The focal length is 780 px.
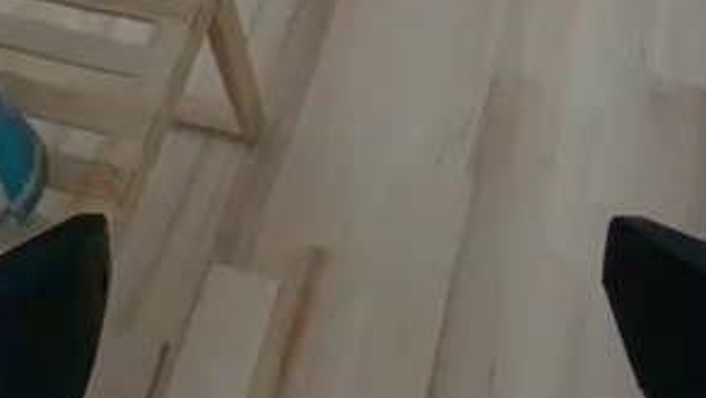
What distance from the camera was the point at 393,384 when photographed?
43.4cm

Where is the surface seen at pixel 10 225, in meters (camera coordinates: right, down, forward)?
(-0.121, 0.009, 0.271)

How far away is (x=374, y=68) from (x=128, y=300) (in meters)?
0.209

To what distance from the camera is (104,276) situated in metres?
0.103

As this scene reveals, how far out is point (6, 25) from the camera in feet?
1.051

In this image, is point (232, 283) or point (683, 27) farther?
point (683, 27)

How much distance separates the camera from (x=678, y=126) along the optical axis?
1.589ft

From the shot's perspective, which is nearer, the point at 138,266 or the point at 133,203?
the point at 133,203

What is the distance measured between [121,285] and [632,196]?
0.993ft

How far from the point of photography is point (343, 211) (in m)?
0.468

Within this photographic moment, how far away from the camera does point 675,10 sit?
1.685 ft

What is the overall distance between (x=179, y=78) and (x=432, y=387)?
0.221 meters

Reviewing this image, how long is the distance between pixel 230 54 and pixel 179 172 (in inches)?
4.52

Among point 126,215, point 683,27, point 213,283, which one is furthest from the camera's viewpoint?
point 683,27

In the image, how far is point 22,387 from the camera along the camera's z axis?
0.080 meters

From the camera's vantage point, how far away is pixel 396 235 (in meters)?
0.463

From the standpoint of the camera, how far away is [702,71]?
1.632ft

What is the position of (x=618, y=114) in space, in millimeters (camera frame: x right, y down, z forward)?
(162, -53, 488)

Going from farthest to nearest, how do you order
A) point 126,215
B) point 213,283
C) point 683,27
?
point 683,27 > point 213,283 > point 126,215

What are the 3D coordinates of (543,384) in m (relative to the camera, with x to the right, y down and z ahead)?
(0.100, 0.098, 0.433)

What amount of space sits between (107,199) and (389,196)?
213 mm

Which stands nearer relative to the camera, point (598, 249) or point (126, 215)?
point (126, 215)

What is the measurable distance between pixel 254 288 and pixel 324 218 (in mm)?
58
